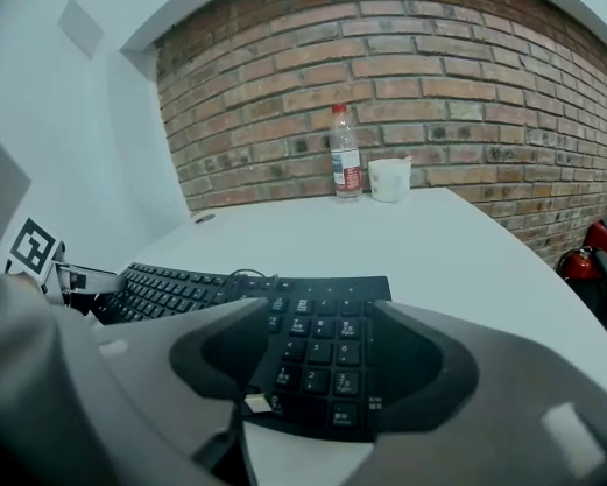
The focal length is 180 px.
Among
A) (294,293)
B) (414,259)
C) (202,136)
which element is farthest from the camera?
(202,136)

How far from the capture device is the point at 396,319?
0.229 feet

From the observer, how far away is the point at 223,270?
0.268 metres

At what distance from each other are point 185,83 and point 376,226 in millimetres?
720

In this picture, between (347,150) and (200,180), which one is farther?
(200,180)

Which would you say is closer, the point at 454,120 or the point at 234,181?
the point at 454,120

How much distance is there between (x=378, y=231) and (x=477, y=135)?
1.385ft

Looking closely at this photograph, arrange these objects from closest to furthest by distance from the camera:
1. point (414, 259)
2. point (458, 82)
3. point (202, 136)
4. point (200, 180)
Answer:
point (414, 259) → point (458, 82) → point (202, 136) → point (200, 180)

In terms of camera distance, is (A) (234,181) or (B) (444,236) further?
(A) (234,181)

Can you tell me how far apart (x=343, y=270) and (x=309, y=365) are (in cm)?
12.5

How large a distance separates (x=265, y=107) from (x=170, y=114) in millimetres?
390

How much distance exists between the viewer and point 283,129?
0.413 m

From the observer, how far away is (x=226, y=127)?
0.443 meters

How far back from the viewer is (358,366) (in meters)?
0.100

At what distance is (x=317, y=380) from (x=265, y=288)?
0.332 feet

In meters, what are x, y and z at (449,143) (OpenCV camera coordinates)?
(0.376, -0.248, 0.321)

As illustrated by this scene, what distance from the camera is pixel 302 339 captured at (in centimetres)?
12.6

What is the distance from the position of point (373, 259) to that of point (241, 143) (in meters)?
0.480

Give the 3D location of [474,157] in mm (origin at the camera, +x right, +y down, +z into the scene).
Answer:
(465, -219, 315)

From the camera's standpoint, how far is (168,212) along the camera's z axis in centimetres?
57.5

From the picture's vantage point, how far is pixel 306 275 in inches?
8.76

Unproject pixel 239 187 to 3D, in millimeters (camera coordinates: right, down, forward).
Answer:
(-209, -175, 536)

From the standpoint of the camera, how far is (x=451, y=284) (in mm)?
150
